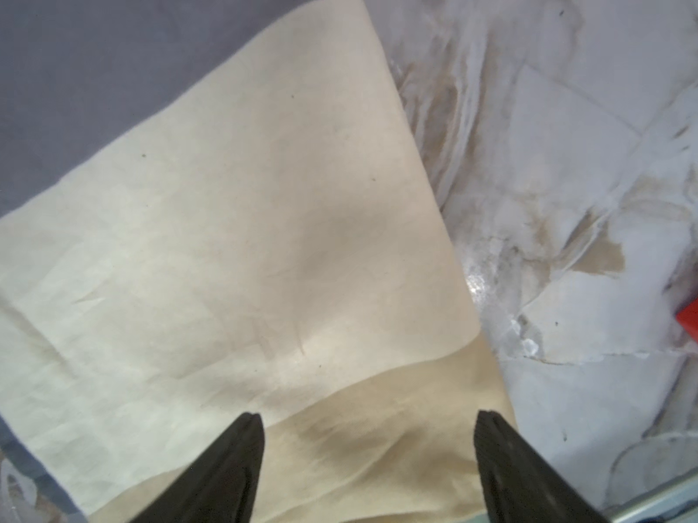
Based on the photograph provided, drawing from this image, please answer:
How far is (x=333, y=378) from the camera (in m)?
0.134

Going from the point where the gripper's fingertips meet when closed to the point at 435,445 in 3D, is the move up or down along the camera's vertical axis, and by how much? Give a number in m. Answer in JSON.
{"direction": "down", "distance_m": 0.028}

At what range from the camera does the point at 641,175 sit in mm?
105

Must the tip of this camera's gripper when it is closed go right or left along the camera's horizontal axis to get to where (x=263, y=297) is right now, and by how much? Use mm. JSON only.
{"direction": "left", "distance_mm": 43}

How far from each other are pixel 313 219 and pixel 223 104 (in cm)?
5.1

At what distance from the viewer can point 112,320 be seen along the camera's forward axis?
0.421ft

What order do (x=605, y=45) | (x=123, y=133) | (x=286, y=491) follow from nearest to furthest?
(x=605, y=45) → (x=123, y=133) → (x=286, y=491)

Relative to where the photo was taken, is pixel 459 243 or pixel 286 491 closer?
pixel 459 243

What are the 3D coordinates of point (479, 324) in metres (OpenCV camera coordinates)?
(0.058, 0.026, 0.124)

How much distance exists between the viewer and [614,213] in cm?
11.0

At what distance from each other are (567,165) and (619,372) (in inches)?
3.68

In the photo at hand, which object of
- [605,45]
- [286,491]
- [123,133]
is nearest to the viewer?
[605,45]

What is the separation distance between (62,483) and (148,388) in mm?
84

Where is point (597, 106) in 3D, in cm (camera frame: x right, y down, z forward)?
(9.2, -5.4, 10.1)

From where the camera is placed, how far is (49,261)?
0.128 metres

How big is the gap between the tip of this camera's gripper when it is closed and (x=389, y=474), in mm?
58

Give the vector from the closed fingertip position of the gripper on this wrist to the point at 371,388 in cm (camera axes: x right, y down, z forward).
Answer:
(0.2, 0.4, 3.9)

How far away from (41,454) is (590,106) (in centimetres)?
27.9

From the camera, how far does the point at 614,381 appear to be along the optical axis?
127 mm

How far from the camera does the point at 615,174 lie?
0.348ft

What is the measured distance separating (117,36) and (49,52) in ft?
0.089

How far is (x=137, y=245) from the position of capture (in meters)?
0.123

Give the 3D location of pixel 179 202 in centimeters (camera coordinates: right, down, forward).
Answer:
(-6.5, -2.2, 12.0)

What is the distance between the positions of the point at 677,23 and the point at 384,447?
7.44 inches

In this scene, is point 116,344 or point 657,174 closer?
point 657,174

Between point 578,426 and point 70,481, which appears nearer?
point 578,426

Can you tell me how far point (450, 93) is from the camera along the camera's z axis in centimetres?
10.6
